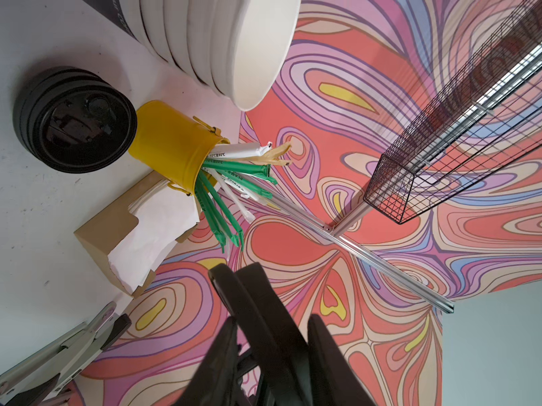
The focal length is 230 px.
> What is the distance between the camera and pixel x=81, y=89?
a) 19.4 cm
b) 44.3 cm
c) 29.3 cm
a
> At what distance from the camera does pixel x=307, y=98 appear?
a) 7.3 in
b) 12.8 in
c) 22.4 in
c
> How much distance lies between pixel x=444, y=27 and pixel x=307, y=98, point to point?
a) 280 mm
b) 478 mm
a
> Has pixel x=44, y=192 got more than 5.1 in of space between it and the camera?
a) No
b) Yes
b
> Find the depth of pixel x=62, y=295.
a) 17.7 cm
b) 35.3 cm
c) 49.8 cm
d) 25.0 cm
b
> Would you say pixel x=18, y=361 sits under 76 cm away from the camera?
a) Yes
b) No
a
